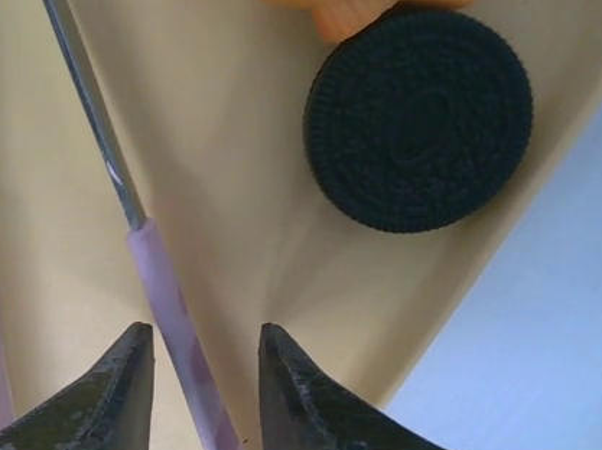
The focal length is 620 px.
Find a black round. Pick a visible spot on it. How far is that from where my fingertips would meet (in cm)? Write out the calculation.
Where the fingertips would meet: at (206, 335), depth ≈ 14.9 cm
Black round: at (417, 106), depth ≈ 12.7 cm
Forward = object depth − fingertip depth = 12.7 − 14.9 = -2.2 cm
Right of the fingertips ≈ 4.4 cm
Down from the fingertips ≈ -4.9 cm
Total distance = √(forward² + right² + down²) = √((-2.2)² + 4.4² + (-4.9)²) = 6.9 cm
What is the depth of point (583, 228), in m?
0.148
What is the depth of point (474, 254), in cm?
15.0
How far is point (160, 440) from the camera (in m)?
0.171
